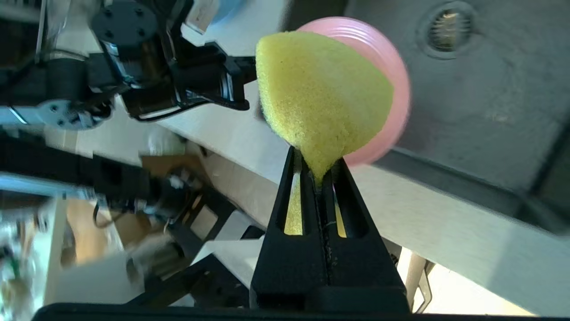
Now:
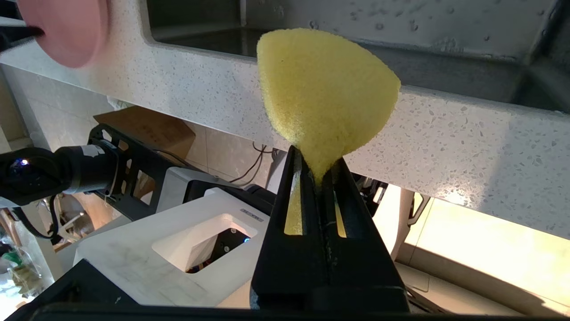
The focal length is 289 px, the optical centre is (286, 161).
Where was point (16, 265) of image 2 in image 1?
[13, 276]
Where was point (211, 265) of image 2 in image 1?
hidden
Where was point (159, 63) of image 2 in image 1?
[261, 133]
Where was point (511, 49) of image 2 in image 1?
[512, 182]
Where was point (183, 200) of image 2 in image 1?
[239, 240]
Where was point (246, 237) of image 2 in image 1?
hidden
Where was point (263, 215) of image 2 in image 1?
hidden
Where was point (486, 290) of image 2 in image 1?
out of view
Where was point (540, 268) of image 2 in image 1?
out of view
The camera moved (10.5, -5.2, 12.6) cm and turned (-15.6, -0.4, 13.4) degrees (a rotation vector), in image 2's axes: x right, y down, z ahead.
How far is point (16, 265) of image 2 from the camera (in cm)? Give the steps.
In image 1: (13, 276)
Lens distortion: small
Without the rotation = (13, 276) rotated by (15.6, 0.4, -13.4) degrees = (63, 245)
Shift in x = 63 - 16 = 47 px
Pixels from centre = 63 - 286 = -223 px
Depth = (focal length · move right - pixels from centre · move ahead) / shift = (289 · 10.5 - (-223) · 12.6) / 47 = (3034.5 - (-2809.8)) / 47 = 5844.3 / 47 = 124.3 cm
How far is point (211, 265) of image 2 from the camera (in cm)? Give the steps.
In image 1: hidden, so can't triangulate
Estimated depth ≈ 29.9 cm
